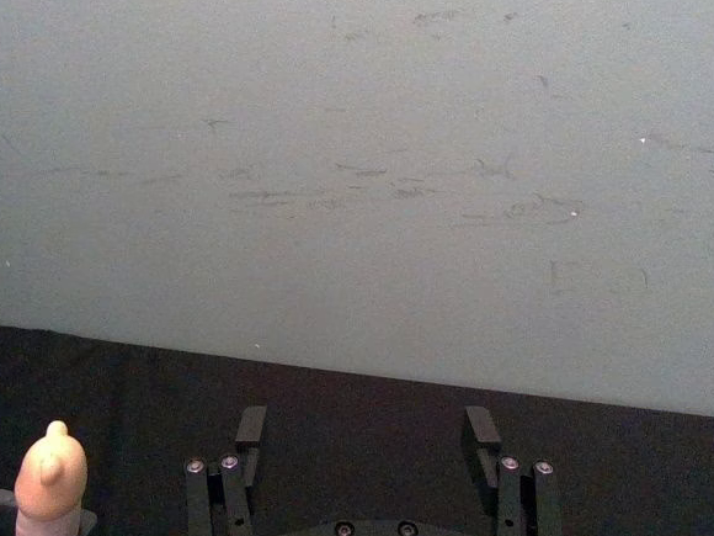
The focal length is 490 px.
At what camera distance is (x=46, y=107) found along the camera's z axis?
42.4 cm

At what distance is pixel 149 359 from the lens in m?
0.458

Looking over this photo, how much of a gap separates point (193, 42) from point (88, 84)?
11.1 centimetres

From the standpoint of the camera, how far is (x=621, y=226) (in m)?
0.355

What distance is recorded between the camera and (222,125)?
39.1 cm

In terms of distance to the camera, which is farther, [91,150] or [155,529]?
[91,150]

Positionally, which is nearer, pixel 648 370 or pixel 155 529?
pixel 155 529

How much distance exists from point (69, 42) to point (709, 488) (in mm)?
584

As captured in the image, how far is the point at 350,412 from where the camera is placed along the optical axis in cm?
38.3

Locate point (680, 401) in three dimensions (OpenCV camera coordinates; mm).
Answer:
(264, 109, 401)

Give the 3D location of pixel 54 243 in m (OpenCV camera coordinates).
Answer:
(-0.307, -0.025, 0.480)

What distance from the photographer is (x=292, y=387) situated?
16.22 inches

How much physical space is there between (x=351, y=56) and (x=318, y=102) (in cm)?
4.2

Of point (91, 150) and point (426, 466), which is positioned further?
point (91, 150)

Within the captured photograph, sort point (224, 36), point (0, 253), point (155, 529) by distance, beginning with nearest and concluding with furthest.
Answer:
point (155, 529)
point (224, 36)
point (0, 253)

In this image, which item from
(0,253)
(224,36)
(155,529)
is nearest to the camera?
(155,529)

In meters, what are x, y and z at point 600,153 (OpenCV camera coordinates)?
(0.168, -0.079, 0.339)

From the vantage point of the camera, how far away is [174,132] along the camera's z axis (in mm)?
404

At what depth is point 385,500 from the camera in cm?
31.3

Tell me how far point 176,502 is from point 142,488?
0.028 meters

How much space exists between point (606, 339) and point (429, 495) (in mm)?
193

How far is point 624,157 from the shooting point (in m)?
0.336

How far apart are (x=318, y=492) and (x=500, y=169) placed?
259 mm
